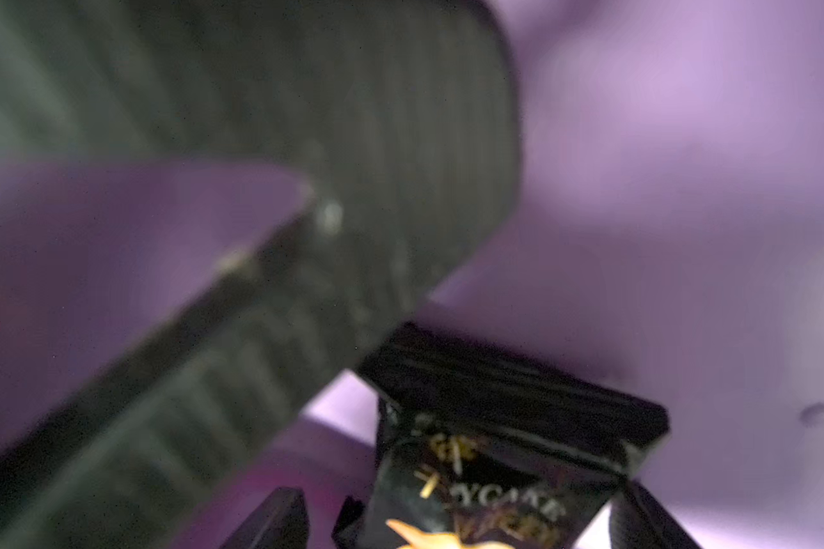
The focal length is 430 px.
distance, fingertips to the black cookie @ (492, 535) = 0.3 inches
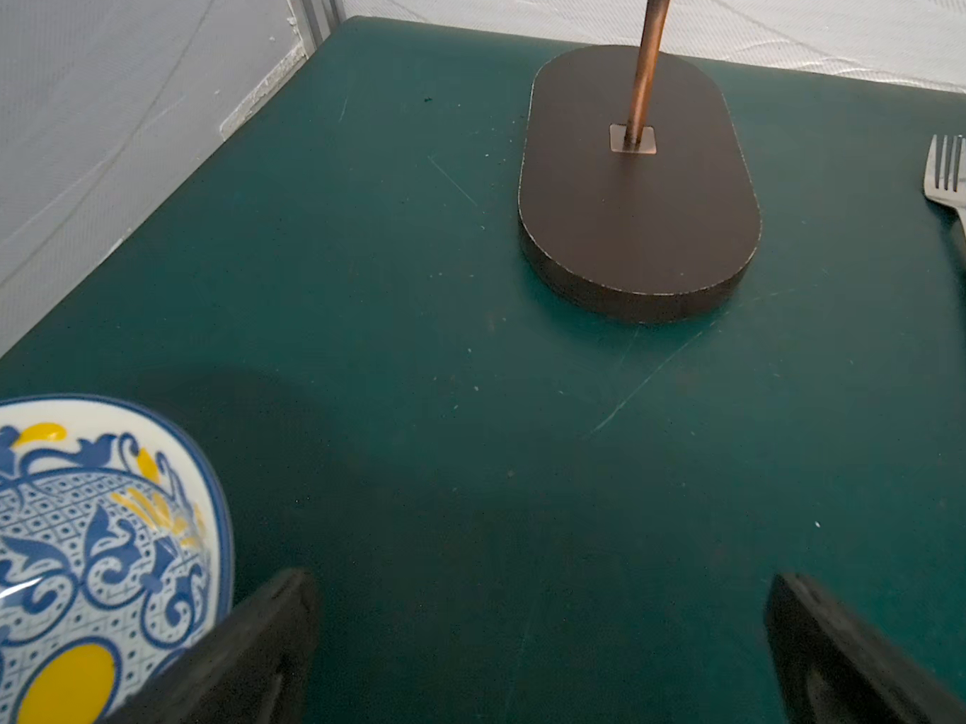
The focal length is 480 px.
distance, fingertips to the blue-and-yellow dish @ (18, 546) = 6.3 inches
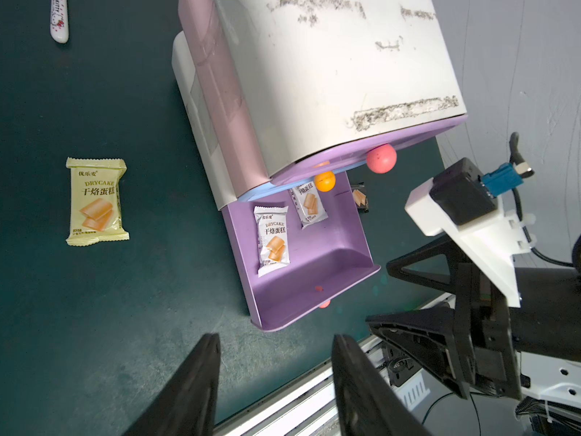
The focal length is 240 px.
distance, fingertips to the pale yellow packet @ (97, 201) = 10.2 inches
